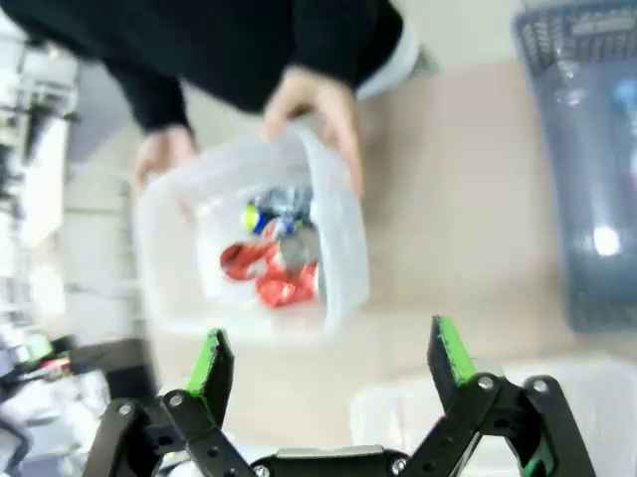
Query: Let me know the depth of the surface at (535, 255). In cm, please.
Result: Roughly 36.2 centimetres.
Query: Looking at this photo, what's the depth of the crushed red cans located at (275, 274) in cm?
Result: Roughly 40.4 centimetres.
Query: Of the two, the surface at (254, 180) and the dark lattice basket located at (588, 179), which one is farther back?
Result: The surface at (254, 180).
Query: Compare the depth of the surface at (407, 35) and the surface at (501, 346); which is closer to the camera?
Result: The surface at (501, 346).
